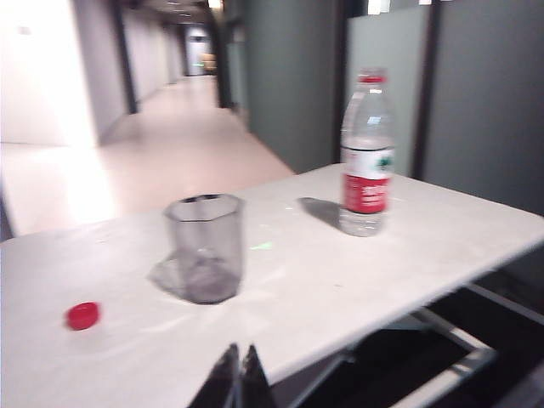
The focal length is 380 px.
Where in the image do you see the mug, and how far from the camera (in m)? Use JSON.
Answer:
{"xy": [205, 246], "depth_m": 0.394}

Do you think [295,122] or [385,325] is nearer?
[385,325]

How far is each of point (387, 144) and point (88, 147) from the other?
18.831 ft

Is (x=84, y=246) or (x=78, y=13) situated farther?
(x=78, y=13)

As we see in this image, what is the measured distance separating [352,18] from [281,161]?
6.836ft

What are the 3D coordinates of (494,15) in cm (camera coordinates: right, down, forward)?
(68.2, -60.1, 122.6)

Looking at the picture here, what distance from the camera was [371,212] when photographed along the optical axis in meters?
0.538

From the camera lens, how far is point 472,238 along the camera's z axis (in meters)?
0.535

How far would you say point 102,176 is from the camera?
4099mm

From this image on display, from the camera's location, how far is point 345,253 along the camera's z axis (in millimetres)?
514

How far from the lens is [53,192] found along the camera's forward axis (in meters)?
3.639

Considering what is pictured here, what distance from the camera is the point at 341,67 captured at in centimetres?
231.8

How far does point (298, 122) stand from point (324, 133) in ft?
1.976

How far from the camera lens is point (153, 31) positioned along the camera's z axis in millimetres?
6918

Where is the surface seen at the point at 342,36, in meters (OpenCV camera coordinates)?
(0.366, -0.980, 2.260)

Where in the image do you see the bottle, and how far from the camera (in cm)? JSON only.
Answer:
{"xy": [365, 156], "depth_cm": 51.1}

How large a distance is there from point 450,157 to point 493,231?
1.029 m

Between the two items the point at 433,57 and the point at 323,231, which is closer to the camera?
the point at 323,231

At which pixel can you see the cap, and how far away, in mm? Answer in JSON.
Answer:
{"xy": [82, 315], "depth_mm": 398}

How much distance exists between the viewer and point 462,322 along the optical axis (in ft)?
2.426
